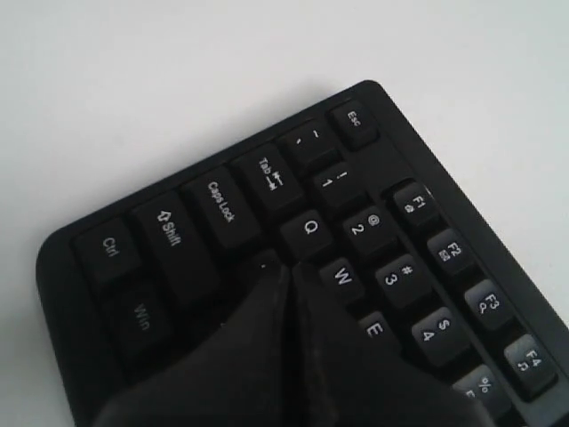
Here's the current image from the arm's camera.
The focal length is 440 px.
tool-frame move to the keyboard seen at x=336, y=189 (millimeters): right 17, then up 23, then forward 42
